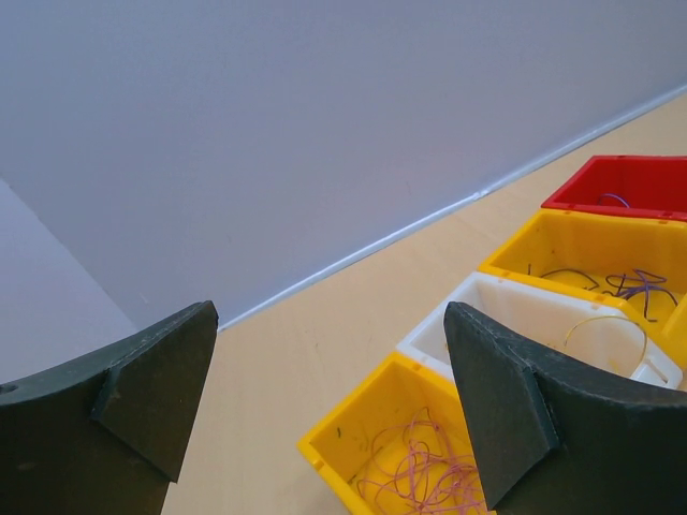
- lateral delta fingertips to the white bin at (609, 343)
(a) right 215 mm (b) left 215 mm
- a
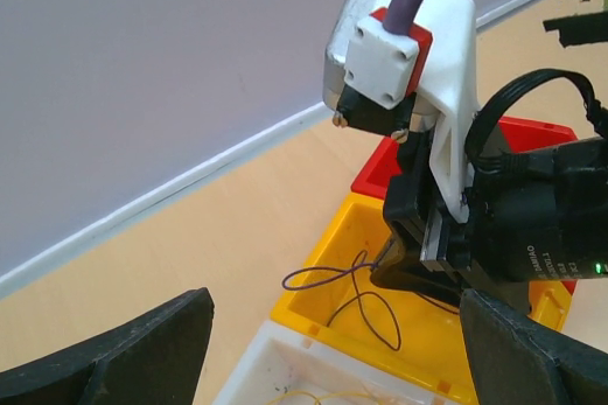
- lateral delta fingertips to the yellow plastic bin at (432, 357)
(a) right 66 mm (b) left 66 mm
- a
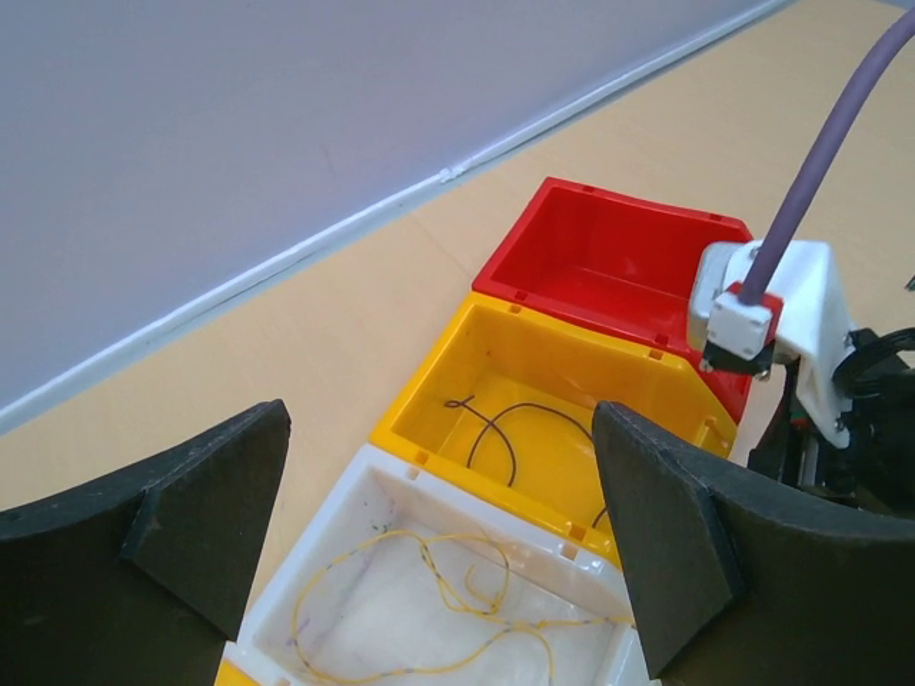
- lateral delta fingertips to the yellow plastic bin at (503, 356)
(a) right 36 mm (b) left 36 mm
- a
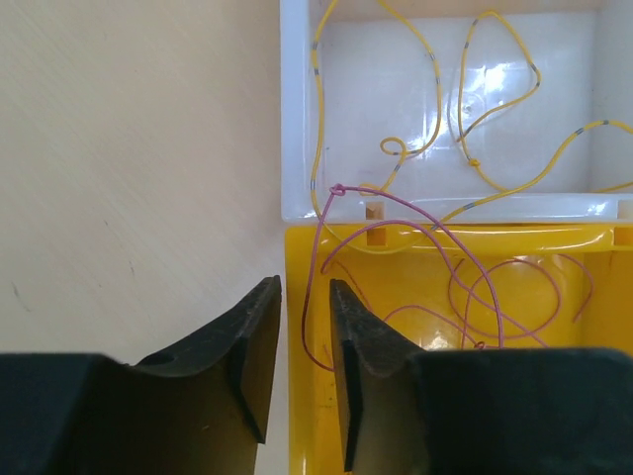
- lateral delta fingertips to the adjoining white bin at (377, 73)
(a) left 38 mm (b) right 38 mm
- b
